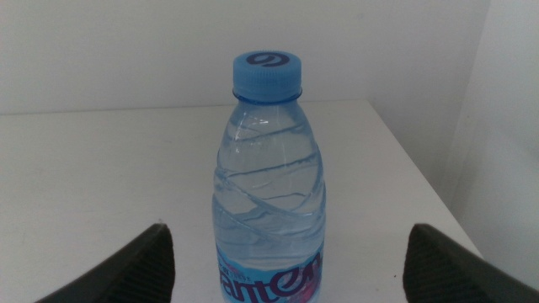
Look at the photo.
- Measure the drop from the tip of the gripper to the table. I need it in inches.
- The tool tip's height over the table is 5 in.
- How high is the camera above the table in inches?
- The lens's height over the table is 9 in.
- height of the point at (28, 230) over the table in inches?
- Measured up from the table, the point at (28, 230) is at 0 in.
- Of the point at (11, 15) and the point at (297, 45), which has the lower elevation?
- Of the point at (11, 15) and the point at (297, 45), the point at (297, 45) is lower.
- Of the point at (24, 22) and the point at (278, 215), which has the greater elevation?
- Of the point at (24, 22) and the point at (278, 215), the point at (24, 22) is higher.
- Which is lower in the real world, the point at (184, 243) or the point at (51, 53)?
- Of the point at (184, 243) and the point at (51, 53), the point at (184, 243) is lower.
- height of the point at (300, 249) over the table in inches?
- The point at (300, 249) is 3 in above the table.
